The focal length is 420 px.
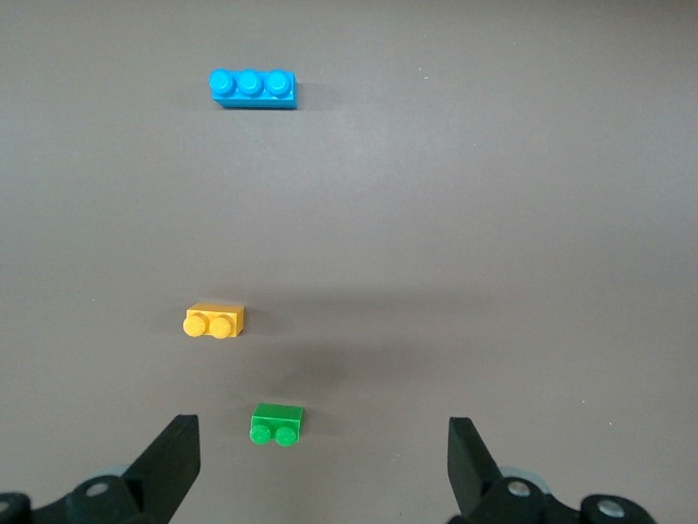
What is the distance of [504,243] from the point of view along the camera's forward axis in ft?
1.809

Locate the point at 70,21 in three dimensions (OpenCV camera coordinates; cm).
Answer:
(-33.8, -29.4, 50.4)

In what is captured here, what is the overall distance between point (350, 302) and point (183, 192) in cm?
25.6

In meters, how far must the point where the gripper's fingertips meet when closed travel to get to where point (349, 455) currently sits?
0.471

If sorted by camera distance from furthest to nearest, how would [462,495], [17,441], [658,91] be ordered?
[17,441]
[658,91]
[462,495]

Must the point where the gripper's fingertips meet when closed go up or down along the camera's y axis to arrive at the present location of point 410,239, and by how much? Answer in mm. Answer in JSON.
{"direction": "up", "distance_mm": 97}

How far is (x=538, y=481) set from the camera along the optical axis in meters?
0.598

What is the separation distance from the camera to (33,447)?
1.901 ft

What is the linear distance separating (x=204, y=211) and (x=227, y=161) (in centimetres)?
7.0

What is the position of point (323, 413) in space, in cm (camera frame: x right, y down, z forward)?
(-4.0, 20.1, 58.0)

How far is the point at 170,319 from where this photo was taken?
55.8 cm

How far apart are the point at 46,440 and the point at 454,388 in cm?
56.7

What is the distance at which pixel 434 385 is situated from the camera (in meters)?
0.577

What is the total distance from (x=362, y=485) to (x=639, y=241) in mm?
503

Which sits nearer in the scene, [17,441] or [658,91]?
[658,91]

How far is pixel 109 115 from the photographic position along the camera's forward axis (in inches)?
20.47

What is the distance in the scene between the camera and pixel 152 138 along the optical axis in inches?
20.66

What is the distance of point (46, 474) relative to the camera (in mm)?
586

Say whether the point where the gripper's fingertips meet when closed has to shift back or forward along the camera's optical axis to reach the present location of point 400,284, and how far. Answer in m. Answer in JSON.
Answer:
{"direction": "forward", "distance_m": 0.392}

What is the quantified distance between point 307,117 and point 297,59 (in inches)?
2.74

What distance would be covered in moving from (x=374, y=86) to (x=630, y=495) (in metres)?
0.673

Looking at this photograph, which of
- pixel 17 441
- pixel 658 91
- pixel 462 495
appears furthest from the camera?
pixel 17 441

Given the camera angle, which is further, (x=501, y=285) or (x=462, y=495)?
(x=501, y=285)

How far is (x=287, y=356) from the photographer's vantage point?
568mm

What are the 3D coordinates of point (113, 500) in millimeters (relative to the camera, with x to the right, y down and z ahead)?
(-58, 56, 101)

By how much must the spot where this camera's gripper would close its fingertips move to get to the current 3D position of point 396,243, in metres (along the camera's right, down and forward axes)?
(0.067, -0.092, 0.385)

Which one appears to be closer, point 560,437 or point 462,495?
point 462,495
